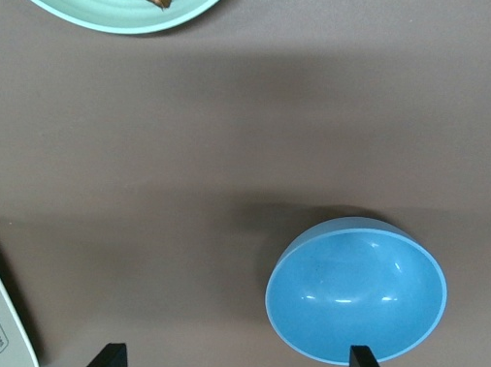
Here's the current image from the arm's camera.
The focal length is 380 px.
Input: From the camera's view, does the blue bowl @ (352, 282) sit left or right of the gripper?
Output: right
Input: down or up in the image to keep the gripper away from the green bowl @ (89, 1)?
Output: down
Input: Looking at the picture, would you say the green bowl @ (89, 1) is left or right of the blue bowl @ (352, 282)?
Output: left
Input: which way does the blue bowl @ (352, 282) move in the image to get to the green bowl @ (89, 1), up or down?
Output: up
